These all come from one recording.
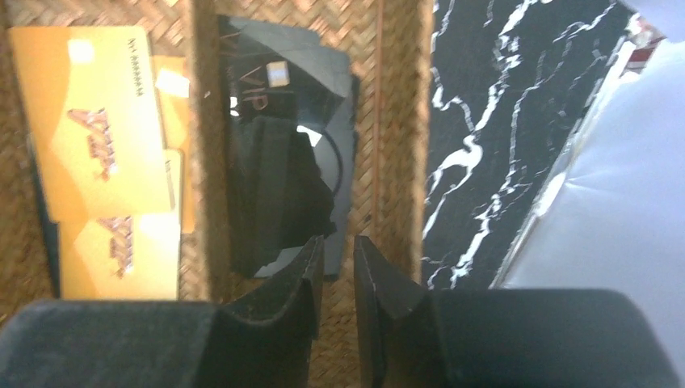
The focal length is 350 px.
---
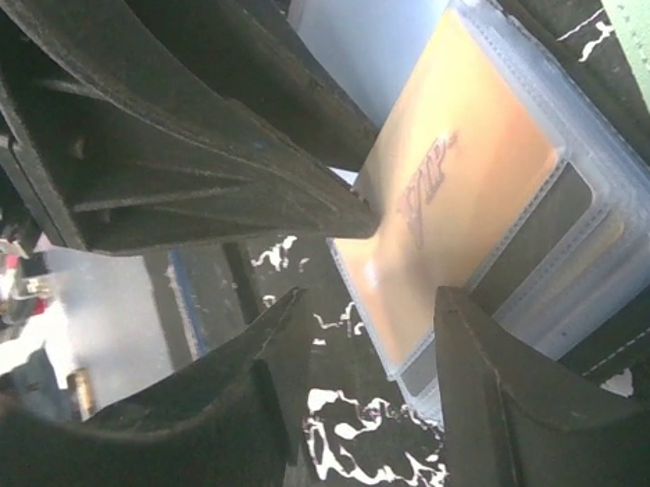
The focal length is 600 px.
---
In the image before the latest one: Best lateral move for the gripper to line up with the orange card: left.
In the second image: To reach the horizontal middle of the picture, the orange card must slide left.
